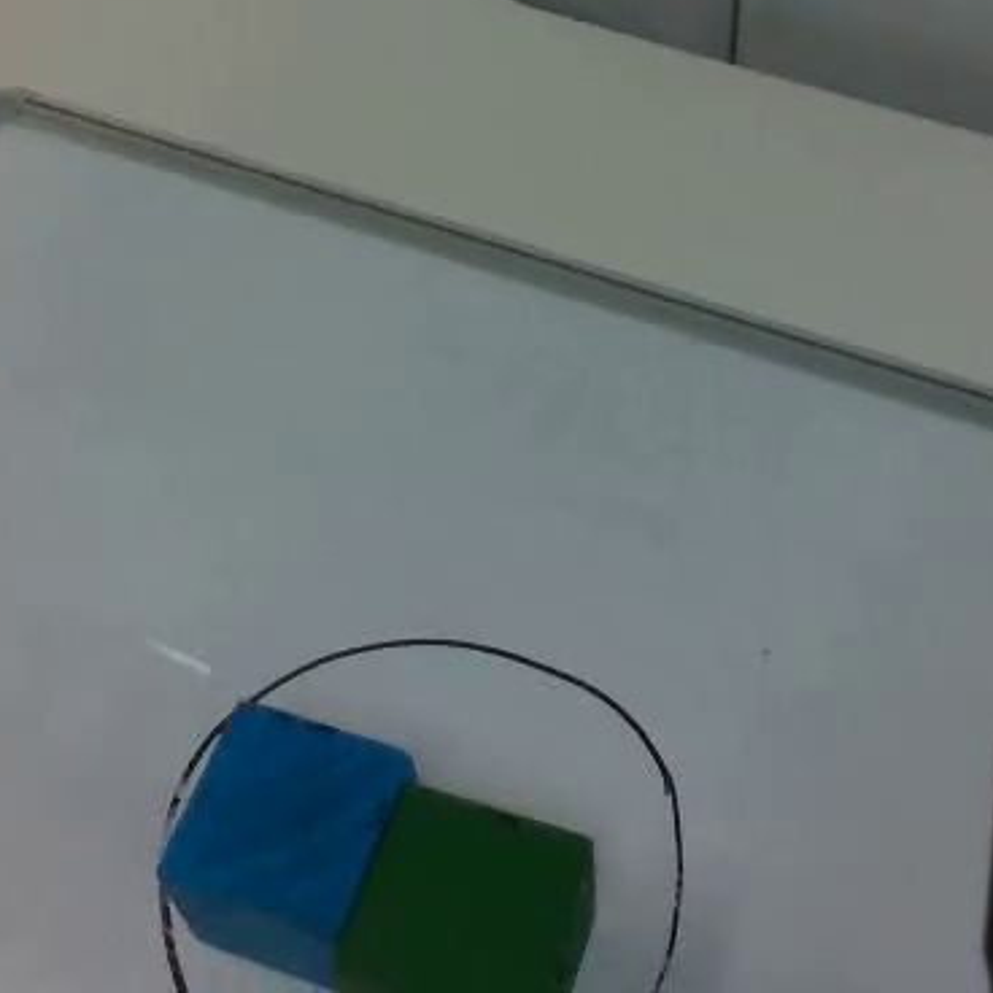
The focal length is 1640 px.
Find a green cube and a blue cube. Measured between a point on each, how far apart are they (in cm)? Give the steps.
Green cube: pixel (476, 897), depth ≈ 39.1 cm
Blue cube: pixel (265, 859), depth ≈ 39.9 cm
Difference in the image plane ≈ 5.1 cm
Depth difference = 39.9 - 39.1 = 0.8 cm
Total distance = √(difference in the image plane² + depth difference²) = √(5.1² + 0.8²) = 5.2 cm
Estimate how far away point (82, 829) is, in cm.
46.5
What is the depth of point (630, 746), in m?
0.468
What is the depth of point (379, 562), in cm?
51.3
